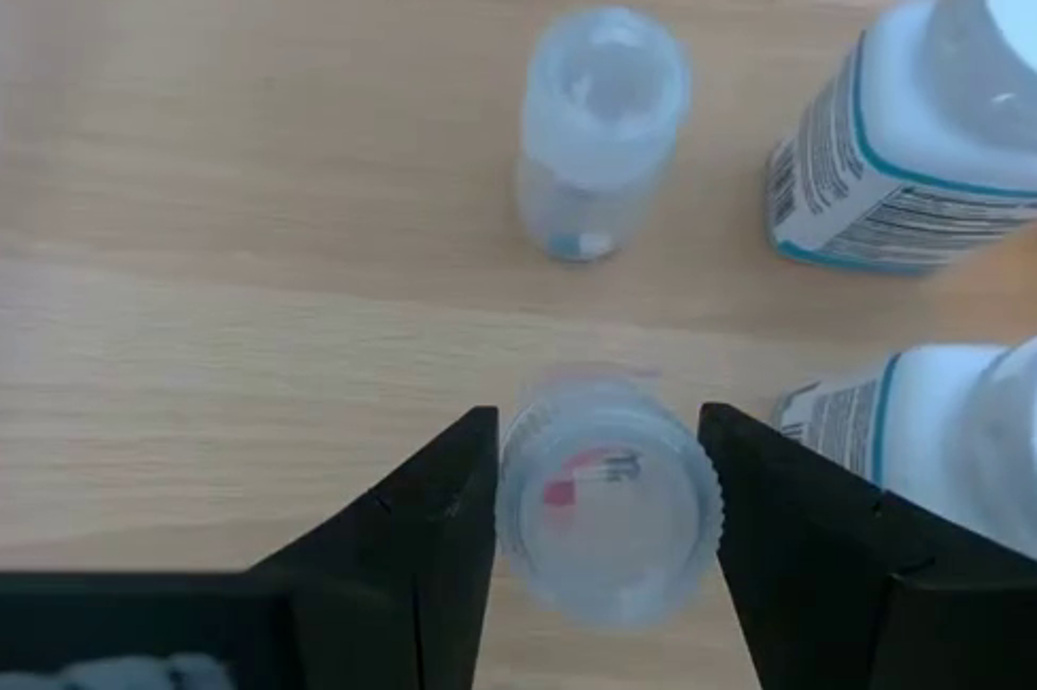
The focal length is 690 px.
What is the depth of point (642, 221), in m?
0.19
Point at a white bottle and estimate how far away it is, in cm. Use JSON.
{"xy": [997, 85], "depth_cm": 11.3}
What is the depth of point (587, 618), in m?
0.10
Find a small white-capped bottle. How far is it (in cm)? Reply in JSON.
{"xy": [608, 83], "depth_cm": 13.2}
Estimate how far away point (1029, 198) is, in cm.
13.5
